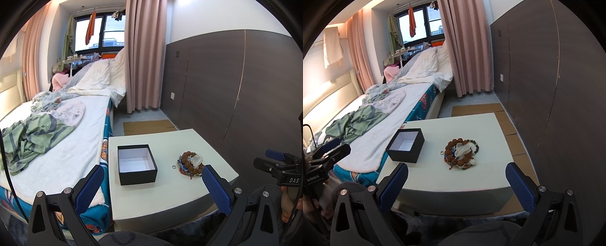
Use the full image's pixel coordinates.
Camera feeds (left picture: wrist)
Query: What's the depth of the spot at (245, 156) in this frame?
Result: 58.5 cm.
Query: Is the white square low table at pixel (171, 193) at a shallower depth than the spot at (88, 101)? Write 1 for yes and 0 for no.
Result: 1
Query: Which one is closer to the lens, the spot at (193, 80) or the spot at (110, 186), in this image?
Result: The spot at (110, 186).
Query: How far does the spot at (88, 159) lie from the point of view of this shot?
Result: 36.6 cm.
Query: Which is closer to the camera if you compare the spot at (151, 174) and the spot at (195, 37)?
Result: The spot at (151, 174).
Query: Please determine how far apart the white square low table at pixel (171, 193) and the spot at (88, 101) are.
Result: 105.2 cm.
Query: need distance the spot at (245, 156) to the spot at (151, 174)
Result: 69.8 cm.
